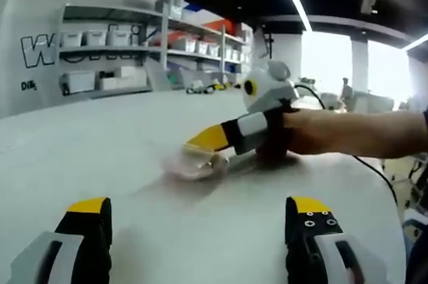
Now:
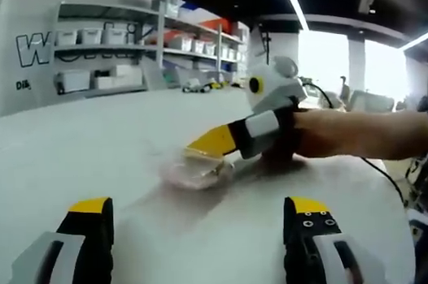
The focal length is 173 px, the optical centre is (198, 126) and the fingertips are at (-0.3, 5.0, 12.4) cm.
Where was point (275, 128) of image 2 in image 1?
[264, 128]
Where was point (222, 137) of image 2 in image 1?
[216, 135]
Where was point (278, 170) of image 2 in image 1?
[271, 165]
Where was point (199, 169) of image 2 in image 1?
[196, 162]
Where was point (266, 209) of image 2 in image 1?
[260, 201]
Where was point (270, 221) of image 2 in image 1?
[264, 211]
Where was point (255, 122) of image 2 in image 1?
[246, 122]
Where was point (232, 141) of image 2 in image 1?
[225, 139]
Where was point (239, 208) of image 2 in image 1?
[236, 200]
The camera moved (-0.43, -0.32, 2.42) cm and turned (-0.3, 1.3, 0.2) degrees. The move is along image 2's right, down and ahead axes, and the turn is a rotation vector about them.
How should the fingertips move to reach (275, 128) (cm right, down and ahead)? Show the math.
Same point in image 1: (264, 128)
Lens distortion: too large to triangulate
Estimated depth ≈ 15.8 cm
Right of the camera ≈ 7.5 cm
Down from the camera ≈ 0.2 cm
From the fingertips = (right, down, depth) - fingertips = (7.5, 0.2, 15.8) - (-0.3, 5.0, 12.4) = (7.8, -4.8, 3.4) cm
Would closing now pinch that exact spot? no
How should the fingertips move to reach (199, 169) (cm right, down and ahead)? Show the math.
Same point in image 1: (196, 162)
Lens distortion: small
Without the rotation = (196, 162) rotated by (0.3, -1.3, -0.2) degrees = (192, 161)
Shift in y = 161 - 169 = -8 px, too small to triangulate
Estimated depth ≈ 13.7 cm
Right of the camera = (x - centre x) * depth / focal length = (199 - 198) * 13.7 / 173 = 0.1 cm
Down from the camera = (y - centre y) * depth / focal length = (169 - 126) * 13.7 / 173 = 3.4 cm
From the fingertips = (right, down, depth) - fingertips = (0.1, 3.4, 13.7) - (-0.3, 5.0, 12.4) = (0.4, -1.6, 1.3) cm
Would closing now pinch that exact spot? maybe
